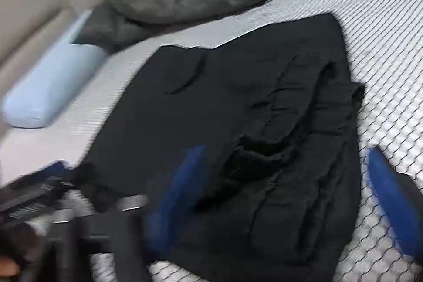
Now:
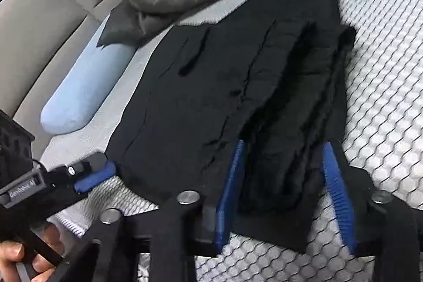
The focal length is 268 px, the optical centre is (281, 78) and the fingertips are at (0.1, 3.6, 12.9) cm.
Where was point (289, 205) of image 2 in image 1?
[300, 260]
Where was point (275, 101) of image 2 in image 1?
[289, 149]
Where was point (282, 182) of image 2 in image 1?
[294, 237]
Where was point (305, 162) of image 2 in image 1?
[320, 222]
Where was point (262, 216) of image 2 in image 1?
[269, 268]
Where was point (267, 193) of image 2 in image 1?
[276, 244]
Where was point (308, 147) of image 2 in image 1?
[323, 205]
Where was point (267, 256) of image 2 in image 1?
out of view
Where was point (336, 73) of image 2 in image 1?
[350, 131]
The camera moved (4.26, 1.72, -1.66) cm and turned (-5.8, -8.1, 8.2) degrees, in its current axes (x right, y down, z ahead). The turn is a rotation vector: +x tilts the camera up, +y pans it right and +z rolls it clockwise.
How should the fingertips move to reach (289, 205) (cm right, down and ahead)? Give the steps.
In image 1: (300, 260)
Lens distortion: too large to triangulate
Depth ≈ 15.1 cm
Right of the camera ≈ 0.5 cm
Down from the camera ≈ 7.7 cm
Offset = (right, down, depth) − fingertips = (0.5, 7.7, 15.1) − (0.1, 3.6, 12.9) = (0.4, 4.1, 2.2) cm
Between the fingers? no
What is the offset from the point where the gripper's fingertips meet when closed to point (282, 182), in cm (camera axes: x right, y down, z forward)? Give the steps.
In image 1: (294, 237)
Lens distortion: too large to triangulate
Depth ≈ 15.6 cm
Right of the camera ≈ 0.1 cm
Down from the camera ≈ 6.4 cm
Offset = (right, down, depth) − fingertips = (0.1, 6.4, 15.6) − (0.1, 3.6, 12.9) = (0.0, 2.8, 2.7) cm
Between the fingers? no
